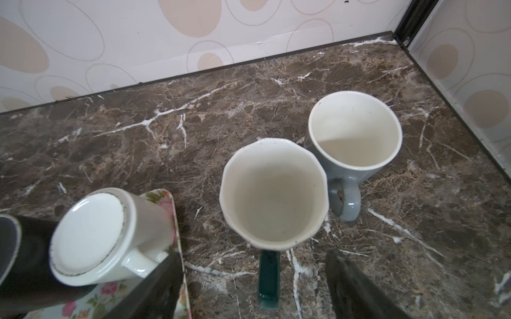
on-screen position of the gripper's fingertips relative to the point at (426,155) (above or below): below
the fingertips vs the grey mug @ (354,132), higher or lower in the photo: lower
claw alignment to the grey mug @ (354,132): 5 inches to the right / 1 inch up
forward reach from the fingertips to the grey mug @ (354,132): 5 inches
